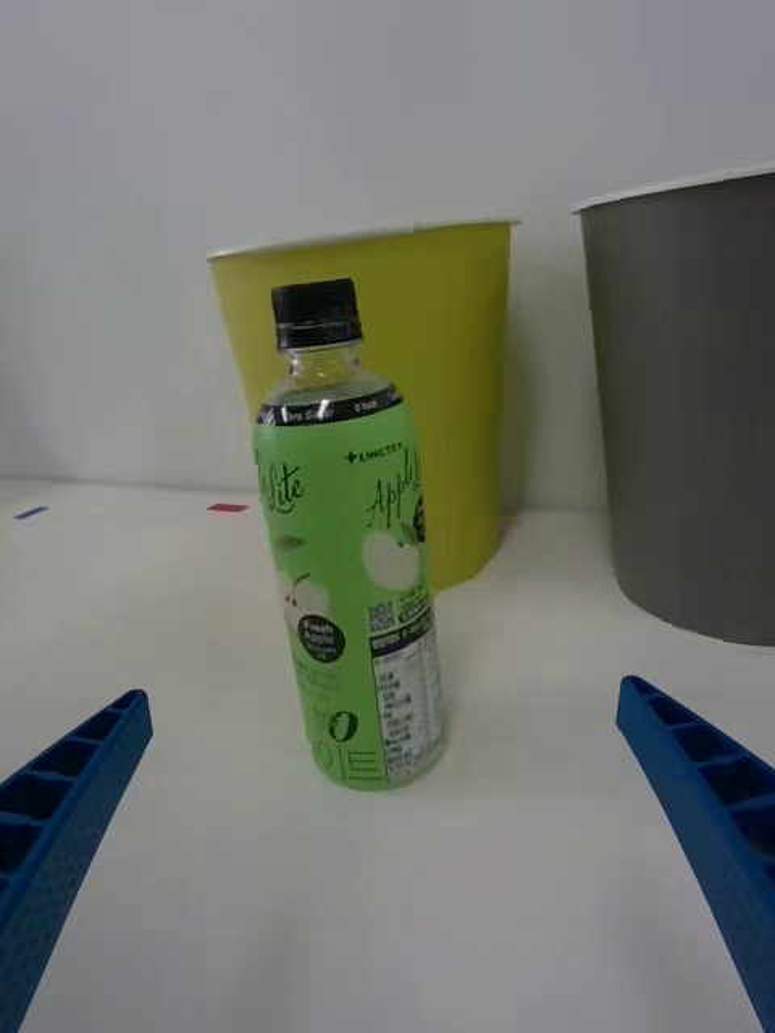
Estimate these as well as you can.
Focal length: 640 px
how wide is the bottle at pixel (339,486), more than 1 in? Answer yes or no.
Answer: Yes.
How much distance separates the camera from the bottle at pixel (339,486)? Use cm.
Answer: Somewhere near 21.6 cm.
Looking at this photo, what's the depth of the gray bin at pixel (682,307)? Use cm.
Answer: Roughly 28.7 cm from the viewpoint.
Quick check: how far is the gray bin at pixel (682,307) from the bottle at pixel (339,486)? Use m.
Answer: About 0.187 m, straight-line.
